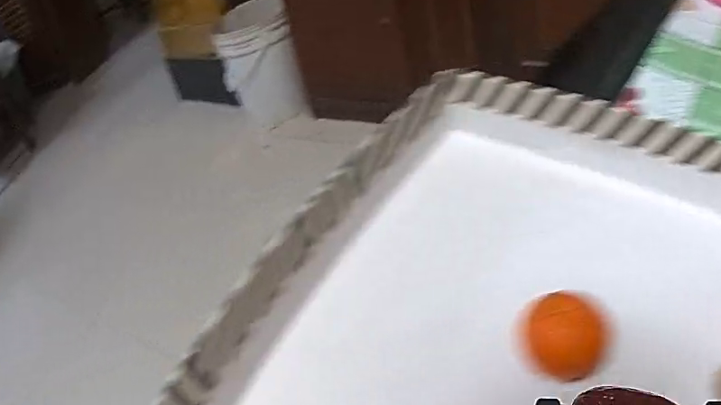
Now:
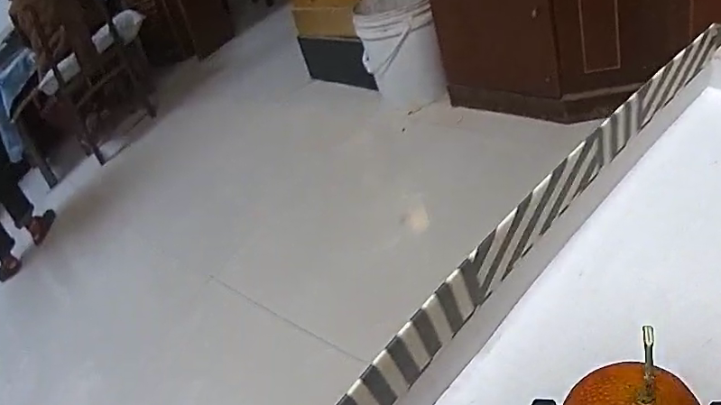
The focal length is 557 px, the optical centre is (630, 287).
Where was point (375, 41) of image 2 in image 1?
[236, 59]
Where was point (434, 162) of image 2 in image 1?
[296, 178]
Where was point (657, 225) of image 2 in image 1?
[374, 289]
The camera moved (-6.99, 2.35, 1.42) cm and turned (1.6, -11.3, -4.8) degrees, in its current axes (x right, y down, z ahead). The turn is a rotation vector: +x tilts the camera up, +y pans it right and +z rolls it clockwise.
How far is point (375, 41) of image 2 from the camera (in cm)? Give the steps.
Match in image 1: (236, 59)
Lens distortion: too large to triangulate
Estimated depth: about 149.9 cm
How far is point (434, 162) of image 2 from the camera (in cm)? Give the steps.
Match in image 1: (296, 178)
Lens distortion: too large to triangulate
Estimated depth: about 148.2 cm
